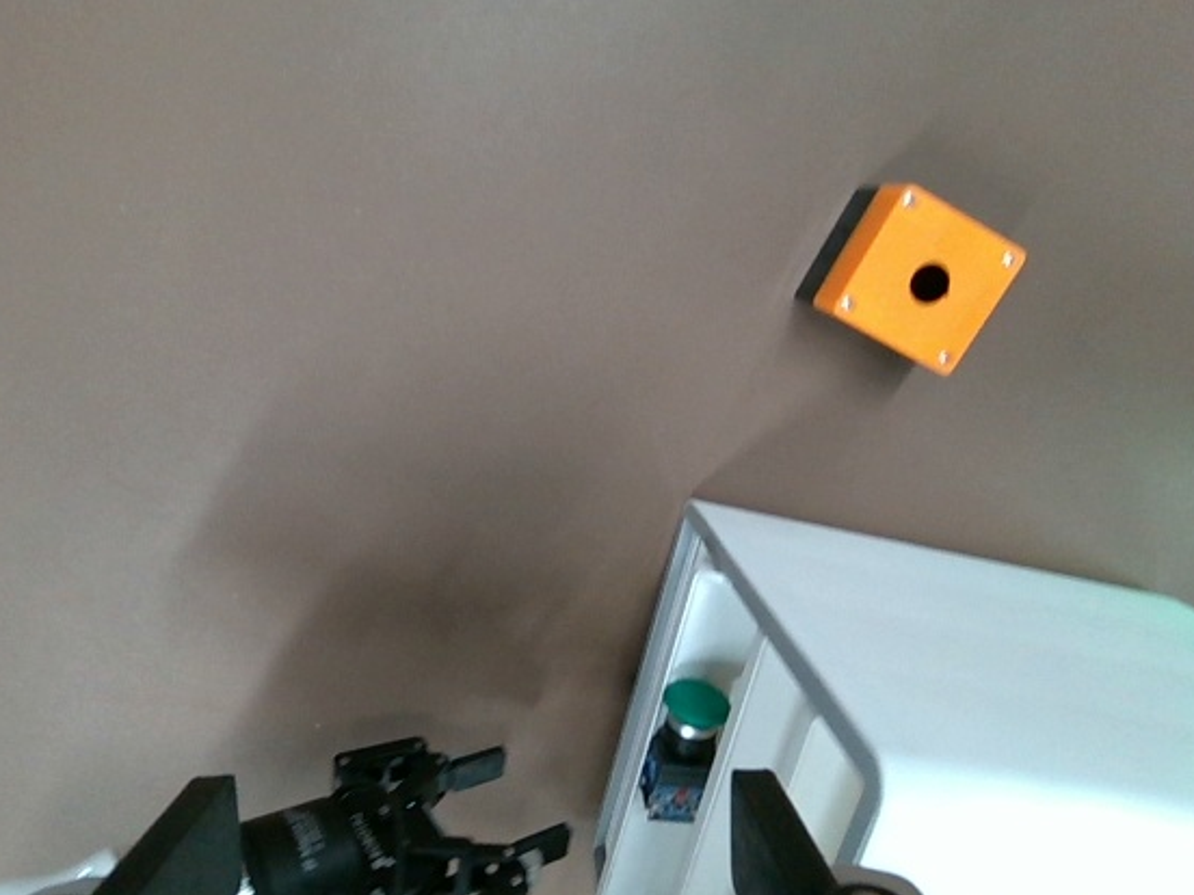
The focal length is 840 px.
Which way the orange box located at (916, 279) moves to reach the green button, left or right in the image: left.
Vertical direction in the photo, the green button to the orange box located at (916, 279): up.
